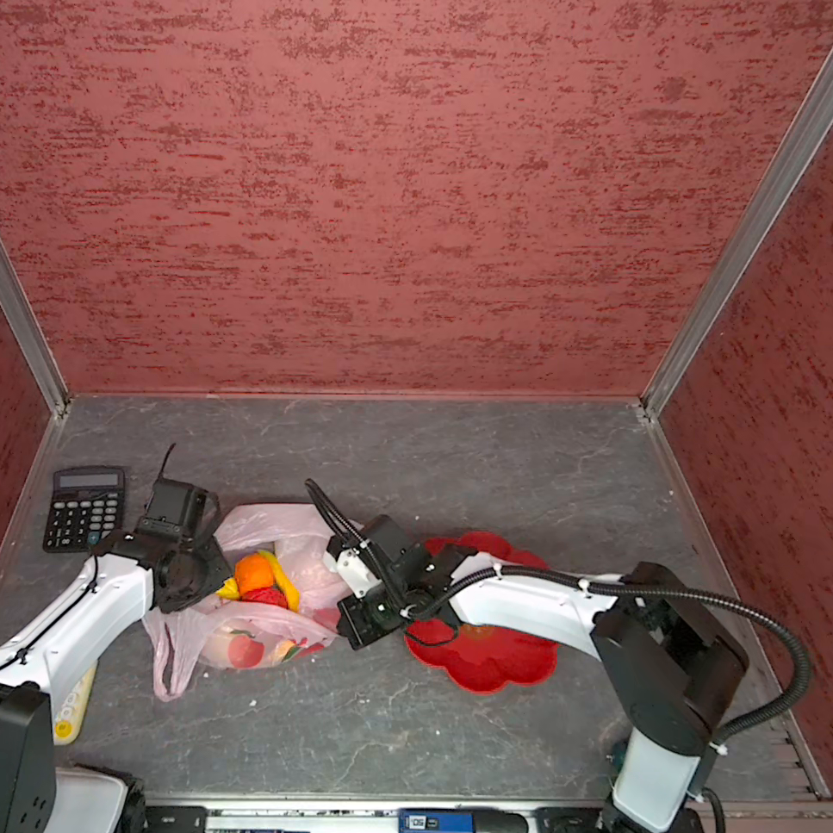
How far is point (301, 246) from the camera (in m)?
1.007
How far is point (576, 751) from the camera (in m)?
0.829
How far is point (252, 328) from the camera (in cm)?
114.1
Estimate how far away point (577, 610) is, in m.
0.528
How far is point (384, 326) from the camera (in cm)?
113.5
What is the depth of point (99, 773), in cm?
63.4
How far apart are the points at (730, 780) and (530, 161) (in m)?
0.884
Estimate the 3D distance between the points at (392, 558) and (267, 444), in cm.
50.5
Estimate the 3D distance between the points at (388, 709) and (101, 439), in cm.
71.2
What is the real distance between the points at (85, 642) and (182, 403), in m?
0.761
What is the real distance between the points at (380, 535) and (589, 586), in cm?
25.9
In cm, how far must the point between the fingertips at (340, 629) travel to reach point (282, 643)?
8.6
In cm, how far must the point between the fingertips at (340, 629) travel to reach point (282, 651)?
8.9
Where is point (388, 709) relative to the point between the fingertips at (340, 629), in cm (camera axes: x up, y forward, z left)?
-10.1, -3.6, -6.5
